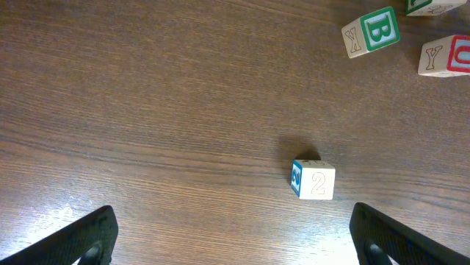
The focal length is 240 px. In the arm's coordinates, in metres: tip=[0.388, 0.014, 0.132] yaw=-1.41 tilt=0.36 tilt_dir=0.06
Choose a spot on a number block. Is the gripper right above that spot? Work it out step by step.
Number block: at (312, 180)
Spot straight below the gripper: (229, 154)
Error right in the picture ~ 0.074 m
Error up in the picture ~ -0.019 m
Picture right, in the arm's axes = (cos(yaw), sin(yaw)) = (cos(-1.41), sin(-1.41)) = (0.160, -0.987)
Picture up, in the arm's axes = (-sin(yaw), cos(yaw)) = (0.987, 0.160)
Move = error right * picture right + error up * picture up = 0.074 * (0.160, -0.987) + (-0.019) * (0.987, 0.160) = (-0.007, -0.076) m
Goal = tip + move = (0.388, 0.014) + (-0.007, -0.076) = (0.381, -0.062) m
Distance to move = sqrt((-0.007)**2 + (-0.076)**2) = 0.076 m
Lined up (within 0.02 m)? 0.076 >= 0.02, so no
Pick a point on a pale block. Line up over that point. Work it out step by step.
Pale block: at (444, 59)
Spot straight below the gripper: (229, 154)
Error right in the picture ~ 0.188 m
Error up in the picture ~ 0.088 m
Picture right, in the arm's axes = (cos(yaw), sin(yaw)) = (cos(-1.41), sin(-1.41)) = (0.160, -0.987)
Picture up, in the arm's axes = (-sin(yaw), cos(yaw)) = (0.987, 0.160)
Move = error right * picture right + error up * picture up = 0.188 * (0.160, -0.987) + 0.088 * (0.987, 0.160) = (0.117, -0.171) m
Goal = tip + move = (0.388, 0.014) + (0.117, -0.171) = (0.505, -0.157) m
Distance to move = sqrt(0.117**2 + (-0.171)**2) = 0.207 m
Lined up already (within 0.02 m)? 0.207 >= 0.02, so no
